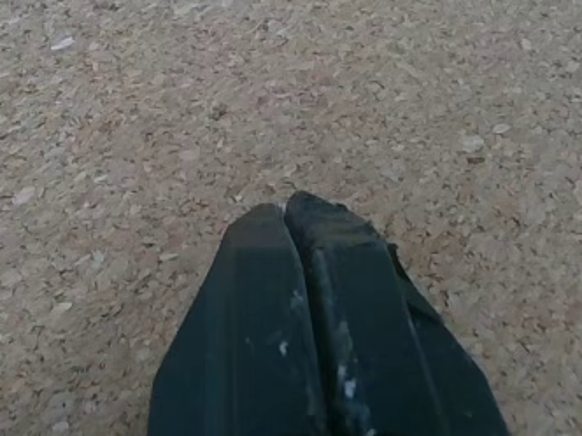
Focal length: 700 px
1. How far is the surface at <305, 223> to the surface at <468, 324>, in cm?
About 3.0 centimeters.
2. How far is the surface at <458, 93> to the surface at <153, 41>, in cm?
About 5.8 centimeters.
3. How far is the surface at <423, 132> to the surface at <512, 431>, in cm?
About 5.2 centimeters.
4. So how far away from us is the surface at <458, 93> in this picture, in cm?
About 12.9 centimeters.
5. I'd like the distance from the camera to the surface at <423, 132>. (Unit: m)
About 0.123 meters.
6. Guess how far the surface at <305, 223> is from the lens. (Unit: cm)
About 9.2 centimeters.
